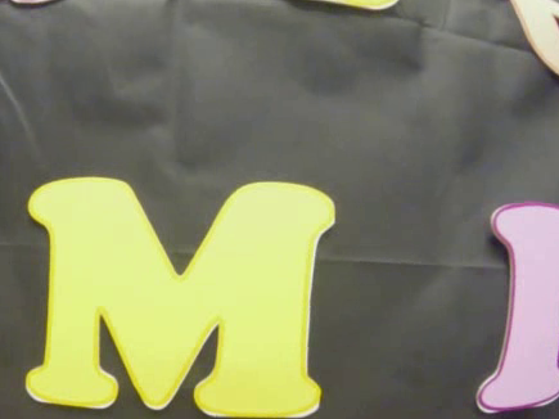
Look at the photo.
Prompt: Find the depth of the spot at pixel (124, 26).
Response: Approximately 45.2 centimeters

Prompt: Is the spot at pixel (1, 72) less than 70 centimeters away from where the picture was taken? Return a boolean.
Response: True

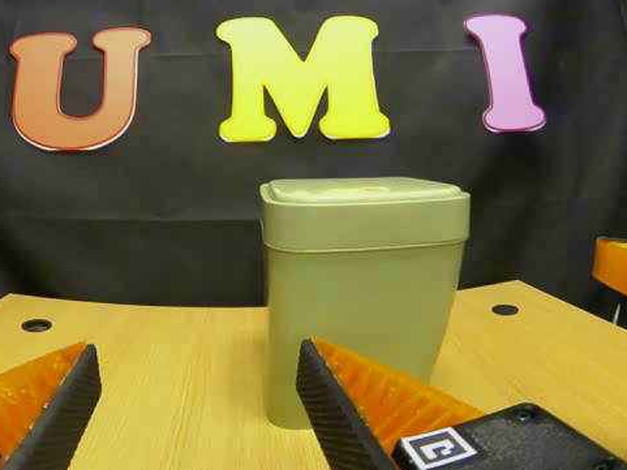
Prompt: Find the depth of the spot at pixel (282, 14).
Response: Approximately 74.7 centimeters

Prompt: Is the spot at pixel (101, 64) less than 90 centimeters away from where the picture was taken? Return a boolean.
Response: True

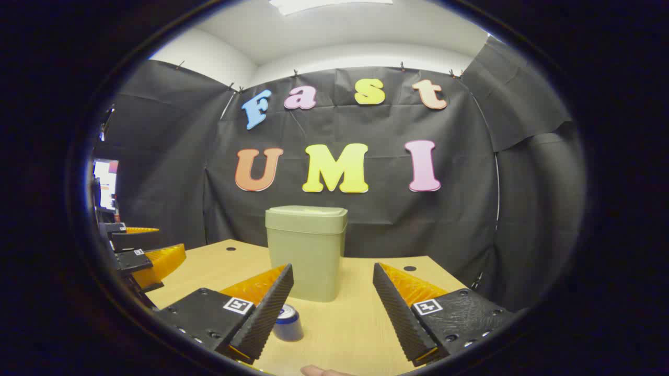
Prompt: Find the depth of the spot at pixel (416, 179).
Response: Approximately 74.4 centimeters

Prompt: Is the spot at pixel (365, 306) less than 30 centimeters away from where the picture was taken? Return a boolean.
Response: False

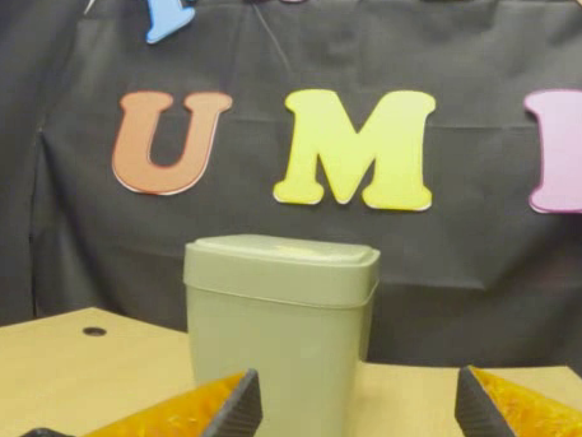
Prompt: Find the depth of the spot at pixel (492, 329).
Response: Approximately 73.6 centimeters

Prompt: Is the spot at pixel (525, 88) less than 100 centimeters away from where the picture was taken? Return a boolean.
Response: True

